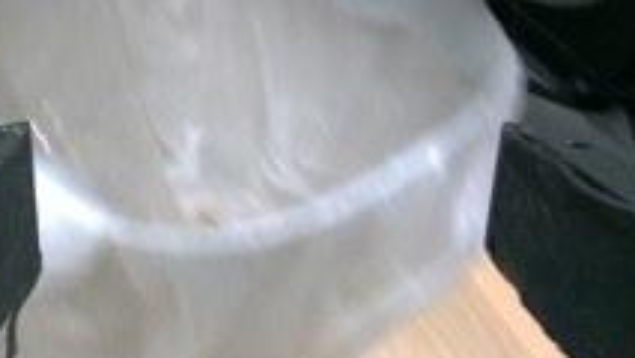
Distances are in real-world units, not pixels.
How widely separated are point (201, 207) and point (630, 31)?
150.5cm

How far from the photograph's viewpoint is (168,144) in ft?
1.289

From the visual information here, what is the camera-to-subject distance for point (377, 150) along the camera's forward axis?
31.6 cm

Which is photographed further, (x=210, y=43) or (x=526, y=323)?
(x=526, y=323)

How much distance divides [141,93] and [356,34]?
0.132m

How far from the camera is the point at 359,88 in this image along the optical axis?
0.310m

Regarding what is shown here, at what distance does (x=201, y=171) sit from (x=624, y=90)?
157.9cm

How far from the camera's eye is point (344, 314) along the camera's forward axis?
0.220 meters

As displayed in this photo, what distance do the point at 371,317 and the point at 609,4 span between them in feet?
5.305

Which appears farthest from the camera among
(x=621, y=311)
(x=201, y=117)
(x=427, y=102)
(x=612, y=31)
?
(x=612, y=31)

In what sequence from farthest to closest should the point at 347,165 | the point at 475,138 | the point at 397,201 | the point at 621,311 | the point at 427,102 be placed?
the point at 347,165
the point at 427,102
the point at 475,138
the point at 397,201
the point at 621,311

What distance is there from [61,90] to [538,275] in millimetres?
277

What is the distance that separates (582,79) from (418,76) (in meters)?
1.650

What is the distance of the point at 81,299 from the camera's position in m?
0.168

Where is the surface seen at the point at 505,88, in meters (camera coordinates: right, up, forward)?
(0.065, 0.033, 0.243)

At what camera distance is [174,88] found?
14.46 inches

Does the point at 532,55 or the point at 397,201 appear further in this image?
the point at 532,55

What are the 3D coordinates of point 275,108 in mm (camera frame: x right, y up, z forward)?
(-24, 39, 361)

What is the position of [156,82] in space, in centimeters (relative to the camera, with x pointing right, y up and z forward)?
(-9.1, 5.5, 35.7)

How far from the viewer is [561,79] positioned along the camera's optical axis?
182.3 cm

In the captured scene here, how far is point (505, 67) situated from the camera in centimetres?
24.8

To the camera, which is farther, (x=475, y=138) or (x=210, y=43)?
(x=210, y=43)

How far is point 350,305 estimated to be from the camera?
22.0cm
